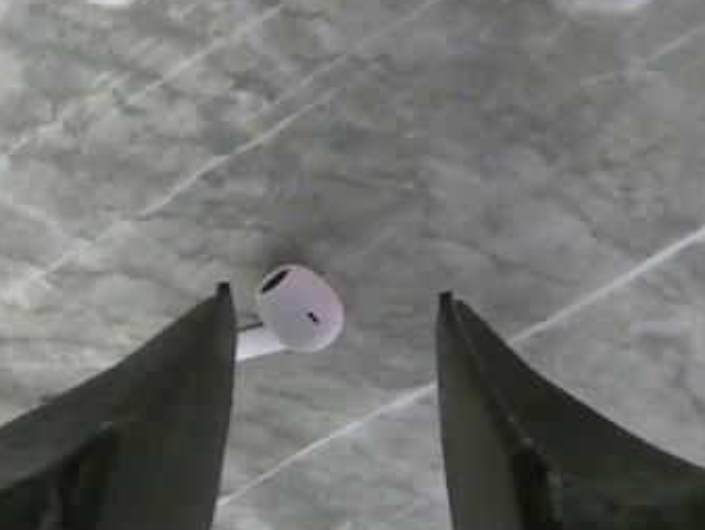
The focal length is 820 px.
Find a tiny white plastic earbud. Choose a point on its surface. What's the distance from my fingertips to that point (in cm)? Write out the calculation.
Where the fingertips would meet: pixel (332, 318), depth: about 14.9 cm
Tiny white plastic earbud: pixel (297, 305), depth: about 17.0 cm
Ahead = object depth - fingertip depth = 17.0 - 14.9 = 2.1 cm
Right of the fingertips: about -0.8 cm
Down from the fingertips: about 0.0 cm
Straight-line distance = sqrt(ahead^2 + right^2 + down^2) = sqrt(2.1^2 + (-0.8)^2 + 0.0^2) = 2.2 cm
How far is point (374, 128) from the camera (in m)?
0.159
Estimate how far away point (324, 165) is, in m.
0.161
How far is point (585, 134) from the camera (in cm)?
16.7
